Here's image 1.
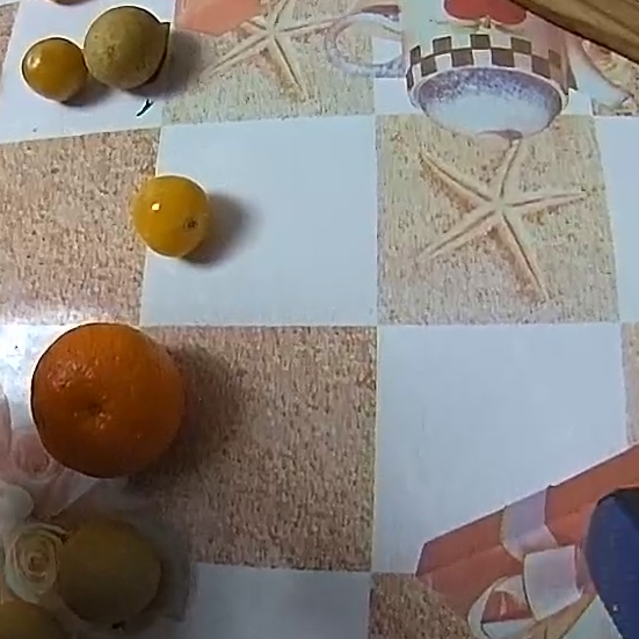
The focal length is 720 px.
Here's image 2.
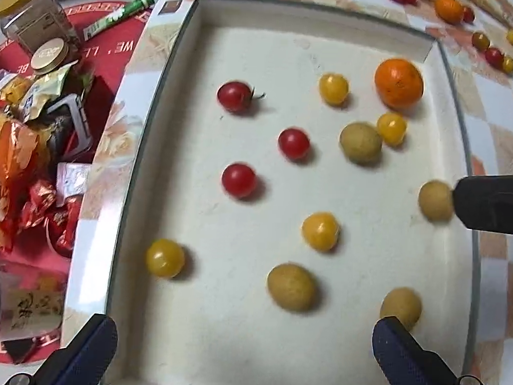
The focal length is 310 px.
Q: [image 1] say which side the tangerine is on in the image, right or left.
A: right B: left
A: B: left
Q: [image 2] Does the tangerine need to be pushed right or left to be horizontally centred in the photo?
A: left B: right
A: A: left
